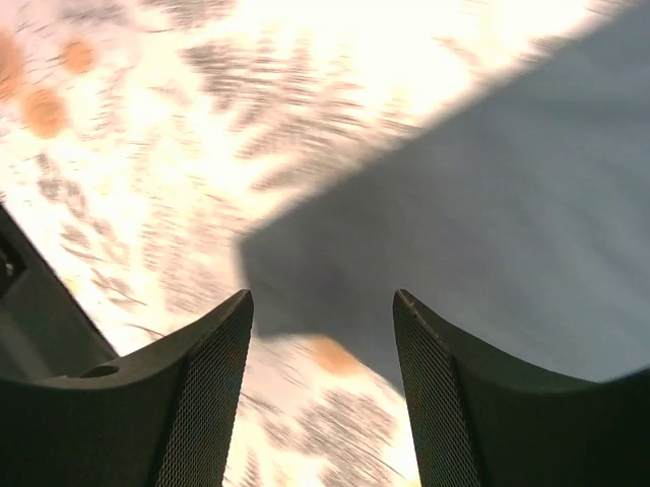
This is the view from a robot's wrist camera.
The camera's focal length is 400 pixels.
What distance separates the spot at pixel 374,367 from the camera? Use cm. 21.3cm
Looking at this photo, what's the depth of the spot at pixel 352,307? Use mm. 211mm
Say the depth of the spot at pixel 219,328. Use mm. 106mm
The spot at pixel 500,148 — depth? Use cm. 18.6cm
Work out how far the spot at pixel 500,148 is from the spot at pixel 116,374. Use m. 0.179m
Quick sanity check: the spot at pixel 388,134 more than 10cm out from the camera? yes
